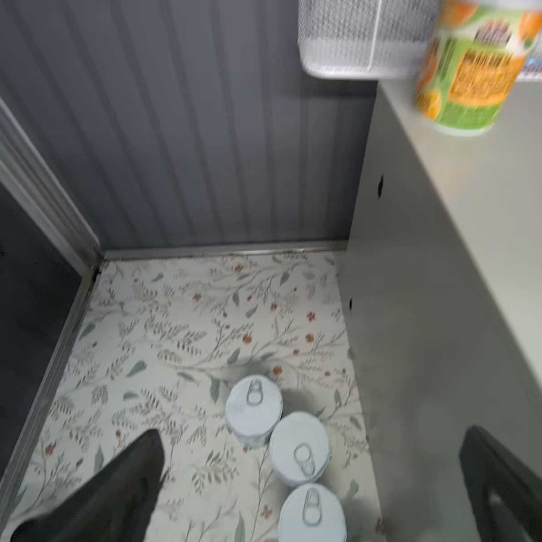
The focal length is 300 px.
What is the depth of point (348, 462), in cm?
42.0
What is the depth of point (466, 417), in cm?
19.0
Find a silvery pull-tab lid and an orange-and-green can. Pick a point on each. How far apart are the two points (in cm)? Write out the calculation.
Silvery pull-tab lid: pixel (313, 516), depth ≈ 33.5 cm
Orange-and-green can: pixel (485, 36), depth ≈ 20.5 cm
Difference across the image ≈ 41.7 cm
Depth difference = 33.5 − 20.5 = 13.0 cm
Straight-line distance = √(difference across the image² + depth difference²) = √(41.7² + 13.0²) = 43.7 cm
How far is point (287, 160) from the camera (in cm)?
53.1
